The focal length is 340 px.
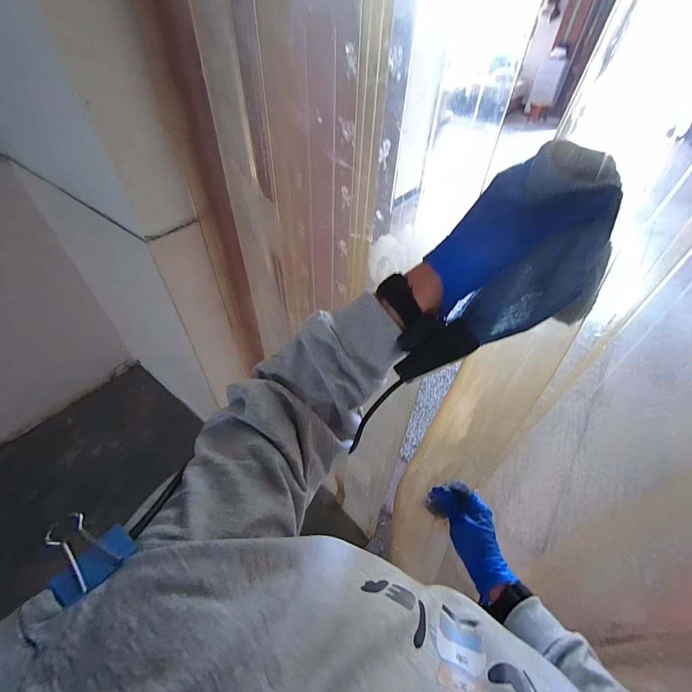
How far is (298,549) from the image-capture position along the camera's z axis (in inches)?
8.53

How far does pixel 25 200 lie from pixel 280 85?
1.158 meters

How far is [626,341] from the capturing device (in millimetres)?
2007

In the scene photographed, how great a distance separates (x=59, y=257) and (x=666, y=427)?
10.097 feet

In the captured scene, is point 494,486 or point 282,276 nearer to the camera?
point 282,276

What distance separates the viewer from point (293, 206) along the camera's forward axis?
583mm

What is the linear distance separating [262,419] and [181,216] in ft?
2.325

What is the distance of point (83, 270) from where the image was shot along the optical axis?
1.436 metres

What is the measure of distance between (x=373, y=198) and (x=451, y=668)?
1.597 ft

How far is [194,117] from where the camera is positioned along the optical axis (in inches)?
26.34

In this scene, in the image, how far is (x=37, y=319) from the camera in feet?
4.395

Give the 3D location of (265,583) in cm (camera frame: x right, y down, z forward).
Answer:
(-4.5, 13.4, 18.9)

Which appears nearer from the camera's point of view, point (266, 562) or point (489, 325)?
point (266, 562)

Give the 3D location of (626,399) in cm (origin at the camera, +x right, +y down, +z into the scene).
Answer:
(170.5, 32.4, 203.7)

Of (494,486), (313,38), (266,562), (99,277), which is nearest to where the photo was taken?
(266,562)

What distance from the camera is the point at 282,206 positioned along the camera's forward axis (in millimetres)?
601

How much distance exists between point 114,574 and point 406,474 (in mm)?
409

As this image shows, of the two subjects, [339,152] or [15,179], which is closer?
[339,152]

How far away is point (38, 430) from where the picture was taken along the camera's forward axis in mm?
1477

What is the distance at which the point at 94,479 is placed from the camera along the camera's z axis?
1.475m

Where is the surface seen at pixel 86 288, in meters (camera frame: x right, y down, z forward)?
(-1.166, -0.258, 1.506)

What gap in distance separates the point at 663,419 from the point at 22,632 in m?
2.611

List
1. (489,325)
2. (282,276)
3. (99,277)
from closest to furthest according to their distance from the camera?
1. (489,325)
2. (282,276)
3. (99,277)
